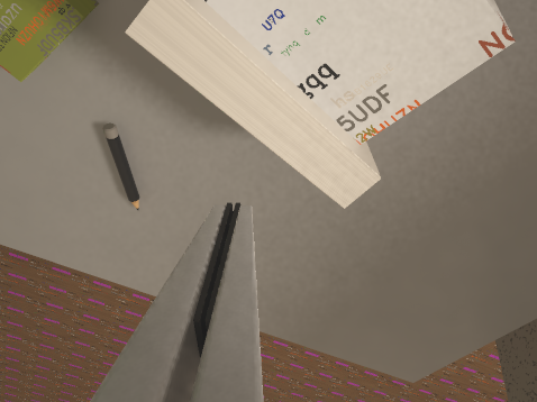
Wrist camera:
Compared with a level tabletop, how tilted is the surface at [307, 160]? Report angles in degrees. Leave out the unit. 15
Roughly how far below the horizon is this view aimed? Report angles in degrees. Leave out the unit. 43
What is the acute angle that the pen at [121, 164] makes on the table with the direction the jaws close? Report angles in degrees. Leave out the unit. 89
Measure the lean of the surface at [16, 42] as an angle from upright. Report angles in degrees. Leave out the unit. 90
